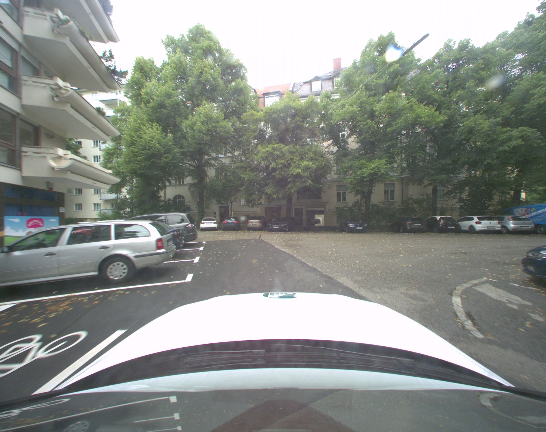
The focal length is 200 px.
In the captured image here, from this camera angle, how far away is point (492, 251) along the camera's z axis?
8188mm

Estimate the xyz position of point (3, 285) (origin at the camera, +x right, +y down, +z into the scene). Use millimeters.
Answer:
(-5633, 1447, 4213)

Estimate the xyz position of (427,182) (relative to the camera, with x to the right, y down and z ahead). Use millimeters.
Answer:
(18424, -3835, 25021)

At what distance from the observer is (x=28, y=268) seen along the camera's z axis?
4.29 metres

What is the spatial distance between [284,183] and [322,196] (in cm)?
999

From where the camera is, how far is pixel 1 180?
7178 mm

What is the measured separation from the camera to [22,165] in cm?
799

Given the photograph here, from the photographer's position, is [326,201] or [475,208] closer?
[475,208]

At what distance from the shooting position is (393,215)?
22295 mm

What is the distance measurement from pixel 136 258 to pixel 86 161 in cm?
851

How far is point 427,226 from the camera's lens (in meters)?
16.3

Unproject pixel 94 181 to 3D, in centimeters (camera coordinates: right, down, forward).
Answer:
(-915, -162, 1027)

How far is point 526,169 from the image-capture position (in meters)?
19.6

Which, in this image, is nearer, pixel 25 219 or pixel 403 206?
pixel 25 219

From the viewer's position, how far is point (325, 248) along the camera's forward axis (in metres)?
8.91

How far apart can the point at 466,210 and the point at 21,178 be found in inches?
1236

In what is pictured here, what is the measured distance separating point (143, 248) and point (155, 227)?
1.93 ft

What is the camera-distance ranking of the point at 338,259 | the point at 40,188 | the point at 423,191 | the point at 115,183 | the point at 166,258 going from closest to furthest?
the point at 166,258, the point at 338,259, the point at 40,188, the point at 115,183, the point at 423,191

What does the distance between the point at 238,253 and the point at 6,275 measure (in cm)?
561

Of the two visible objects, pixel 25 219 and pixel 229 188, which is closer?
pixel 25 219

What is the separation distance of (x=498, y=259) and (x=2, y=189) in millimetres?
17446

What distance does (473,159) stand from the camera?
15.8 meters

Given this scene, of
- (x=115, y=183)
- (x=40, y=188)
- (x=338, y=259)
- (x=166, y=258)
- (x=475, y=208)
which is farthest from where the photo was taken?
(x=475, y=208)
